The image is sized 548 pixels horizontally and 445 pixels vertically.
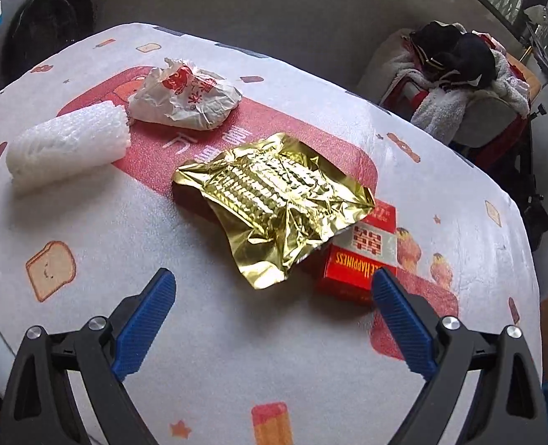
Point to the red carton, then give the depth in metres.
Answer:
(357, 267), 0.163 metres

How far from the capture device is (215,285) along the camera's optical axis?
16.1 centimetres

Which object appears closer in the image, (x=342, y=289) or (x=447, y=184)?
(x=342, y=289)

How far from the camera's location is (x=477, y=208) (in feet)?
0.93

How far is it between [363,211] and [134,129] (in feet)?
0.75

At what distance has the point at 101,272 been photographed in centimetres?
14.3

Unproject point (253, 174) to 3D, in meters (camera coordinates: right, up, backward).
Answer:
(-0.015, 0.034, -0.181)

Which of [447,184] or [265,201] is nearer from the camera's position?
[265,201]

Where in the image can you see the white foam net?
(66, 151)

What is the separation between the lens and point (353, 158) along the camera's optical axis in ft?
0.88

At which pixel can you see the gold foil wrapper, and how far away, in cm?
(274,205), 16.5 cm

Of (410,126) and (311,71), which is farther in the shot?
(311,71)

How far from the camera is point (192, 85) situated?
225mm

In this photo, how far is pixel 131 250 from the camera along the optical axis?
0.16 meters

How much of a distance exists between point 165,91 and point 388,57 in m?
0.99

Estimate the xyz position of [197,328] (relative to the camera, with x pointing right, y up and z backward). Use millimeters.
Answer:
(-46, -66, -142)

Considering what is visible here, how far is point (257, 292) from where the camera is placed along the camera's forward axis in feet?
0.54

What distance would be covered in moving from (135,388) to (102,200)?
14.2 cm

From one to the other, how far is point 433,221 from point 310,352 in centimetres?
19.6

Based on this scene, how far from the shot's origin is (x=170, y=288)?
111 mm
